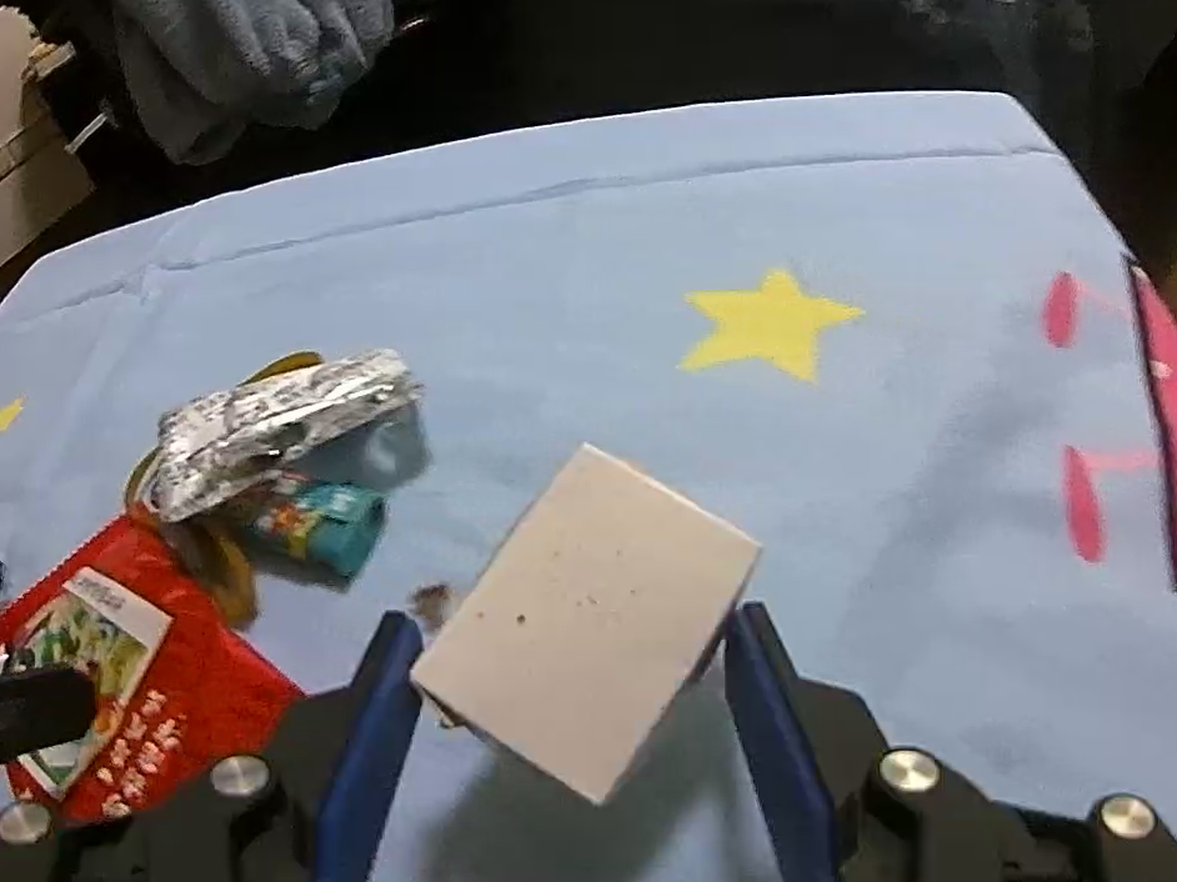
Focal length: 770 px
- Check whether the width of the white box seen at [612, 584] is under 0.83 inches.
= No.
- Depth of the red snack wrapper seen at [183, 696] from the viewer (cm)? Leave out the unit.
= 15.2
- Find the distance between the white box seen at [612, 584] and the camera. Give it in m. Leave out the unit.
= 0.111
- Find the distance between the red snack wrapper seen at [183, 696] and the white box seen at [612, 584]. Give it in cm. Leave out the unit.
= 11.1
